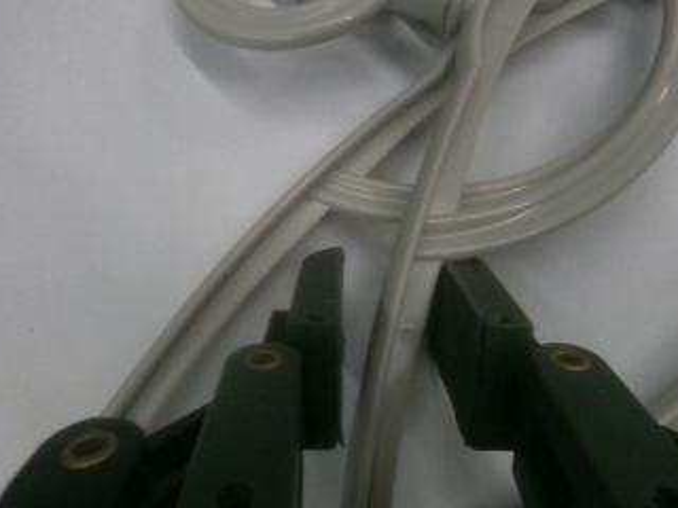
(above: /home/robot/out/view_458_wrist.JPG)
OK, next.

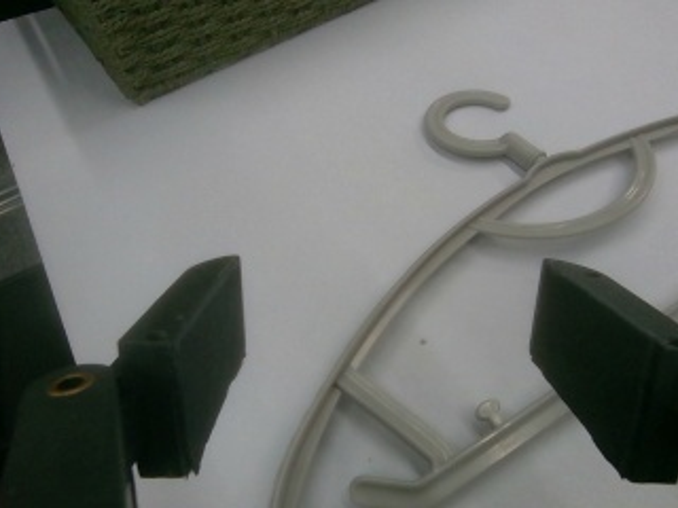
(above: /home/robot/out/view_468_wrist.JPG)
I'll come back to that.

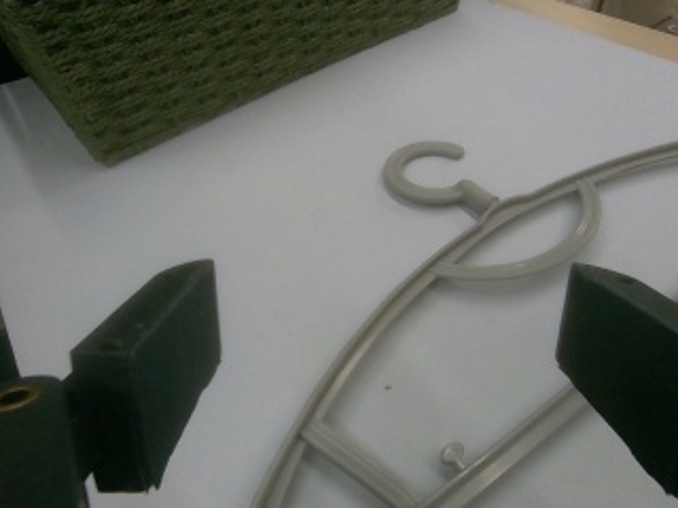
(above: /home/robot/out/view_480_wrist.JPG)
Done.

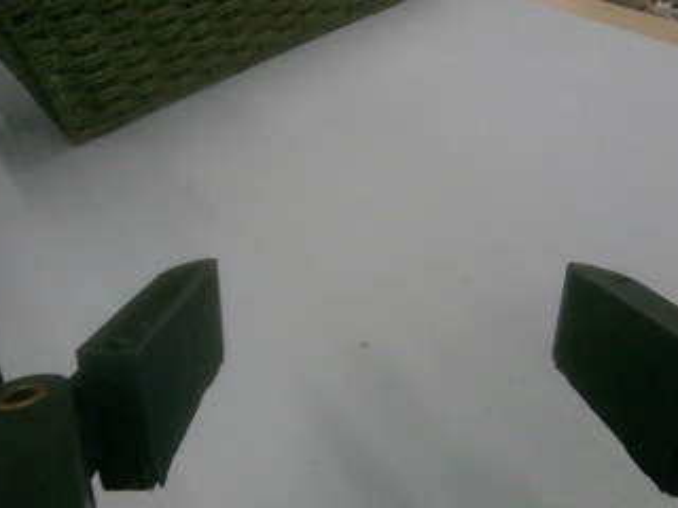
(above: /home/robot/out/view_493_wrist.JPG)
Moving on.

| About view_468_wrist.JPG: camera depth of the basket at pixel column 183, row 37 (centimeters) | 31 |
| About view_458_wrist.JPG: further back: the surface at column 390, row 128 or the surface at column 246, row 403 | surface at column 390, row 128 |
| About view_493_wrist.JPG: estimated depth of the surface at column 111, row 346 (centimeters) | 7 |
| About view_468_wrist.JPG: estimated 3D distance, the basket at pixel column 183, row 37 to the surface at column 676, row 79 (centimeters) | 33 |
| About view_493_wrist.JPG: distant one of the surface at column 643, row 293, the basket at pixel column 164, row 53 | basket at pixel column 164, row 53 |
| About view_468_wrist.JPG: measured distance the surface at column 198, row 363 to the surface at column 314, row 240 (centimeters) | 17 |
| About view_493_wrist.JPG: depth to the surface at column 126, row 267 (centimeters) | 25 |
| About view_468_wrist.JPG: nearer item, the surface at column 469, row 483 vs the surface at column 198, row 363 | surface at column 198, row 363 |
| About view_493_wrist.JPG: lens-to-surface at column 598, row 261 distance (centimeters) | 23 |
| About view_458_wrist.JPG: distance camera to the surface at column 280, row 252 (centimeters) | 11 |
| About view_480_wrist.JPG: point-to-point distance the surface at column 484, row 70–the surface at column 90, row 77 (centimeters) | 30 |
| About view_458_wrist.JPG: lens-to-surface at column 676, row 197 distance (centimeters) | 11 |
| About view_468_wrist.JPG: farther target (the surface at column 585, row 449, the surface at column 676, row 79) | surface at column 676, row 79 |
